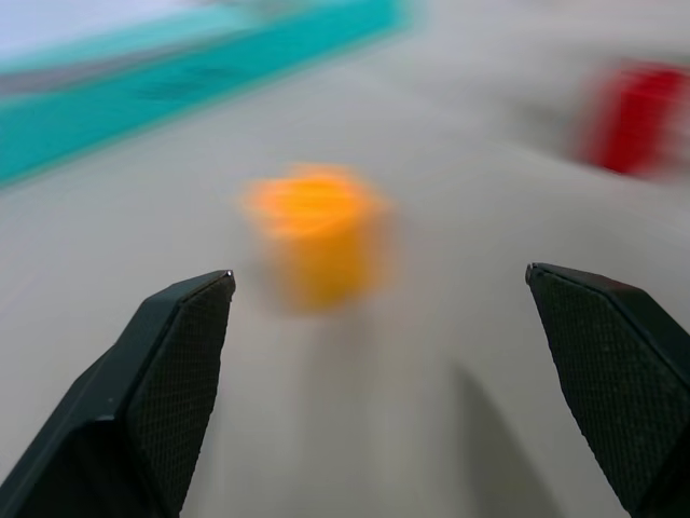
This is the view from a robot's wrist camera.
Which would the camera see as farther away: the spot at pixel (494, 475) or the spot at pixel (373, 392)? the spot at pixel (373, 392)
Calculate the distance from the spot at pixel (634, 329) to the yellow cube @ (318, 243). approximately 96 millimetres
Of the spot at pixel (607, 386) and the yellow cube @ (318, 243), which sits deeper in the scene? the yellow cube @ (318, 243)
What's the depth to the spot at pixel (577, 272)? approximately 90 millimetres
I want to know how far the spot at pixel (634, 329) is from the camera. approximately 66 millimetres
